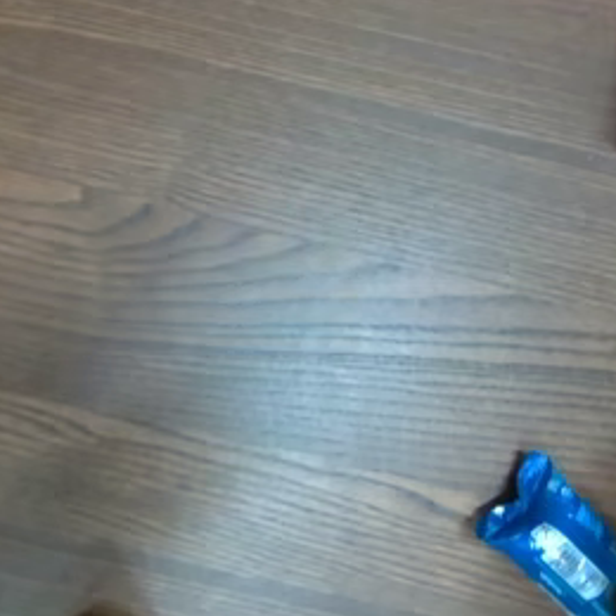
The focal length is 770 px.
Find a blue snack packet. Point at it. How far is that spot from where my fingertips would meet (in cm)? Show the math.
Where the fingertips would meet: at (202, 602), depth ≈ 9.5 cm
Blue snack packet: at (541, 524), depth ≈ 42.4 cm
Ahead = object depth - fingertip depth = 42.4 - 9.5 = 32.9 cm
Right of the fingertips ≈ 18.4 cm
Down from the fingertips ≈ 7.4 cm
Distance = √(ahead² + right² + down²) = √(32.9² + 18.4² + 7.4²) = 38.4 cm
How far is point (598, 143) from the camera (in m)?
0.459
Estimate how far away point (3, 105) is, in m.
0.444
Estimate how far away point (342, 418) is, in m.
0.440
